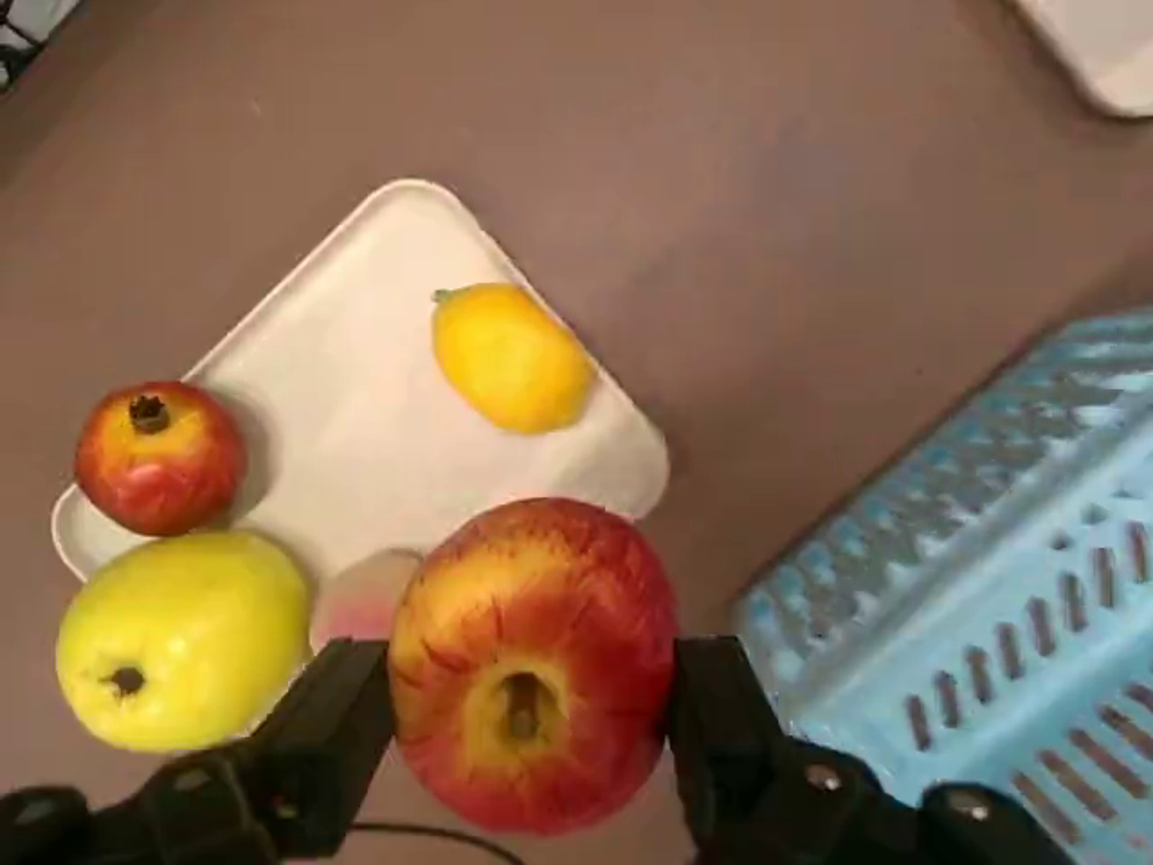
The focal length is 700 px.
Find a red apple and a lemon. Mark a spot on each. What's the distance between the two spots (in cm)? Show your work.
Red apple: pixel (528, 658), depth ≈ 12.0 cm
Lemon: pixel (512, 361), depth ≈ 32.1 cm
Difference across the image ≈ 7.7 cm
Depth difference = 32.1 − 12.0 = 20.1 cm
Distance = √(difference across the image² + depth difference²) = √(7.7² + 20.1²) = 21.5 cm
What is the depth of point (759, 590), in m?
0.378
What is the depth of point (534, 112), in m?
0.360
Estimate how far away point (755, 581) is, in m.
0.392
